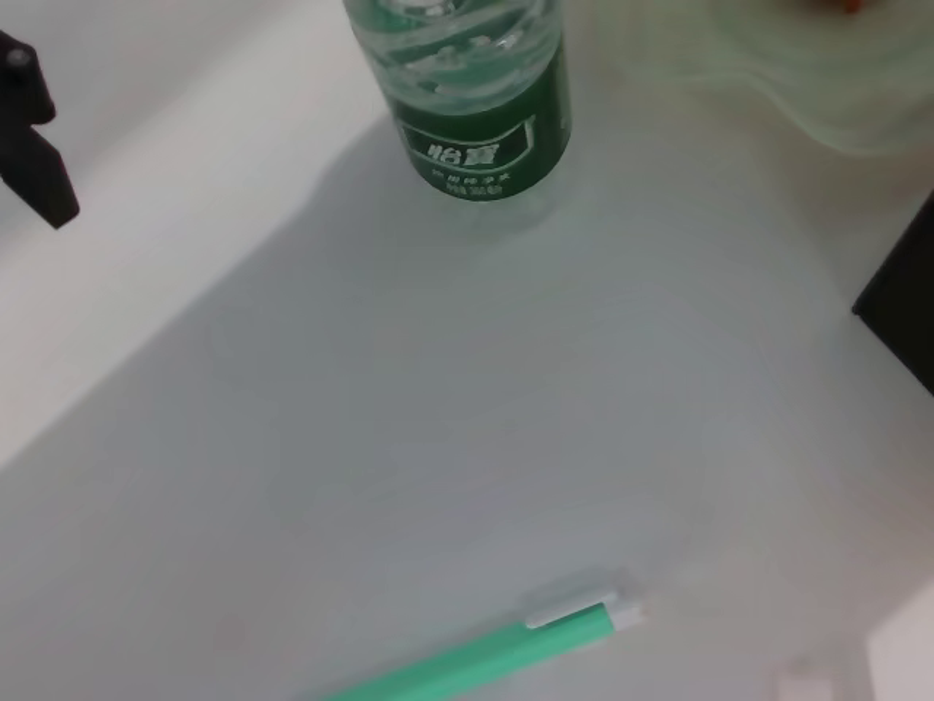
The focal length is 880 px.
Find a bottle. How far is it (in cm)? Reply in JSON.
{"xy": [472, 73], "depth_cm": 24.0}
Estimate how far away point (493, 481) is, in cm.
30.0
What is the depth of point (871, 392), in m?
0.29
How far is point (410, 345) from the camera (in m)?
0.32
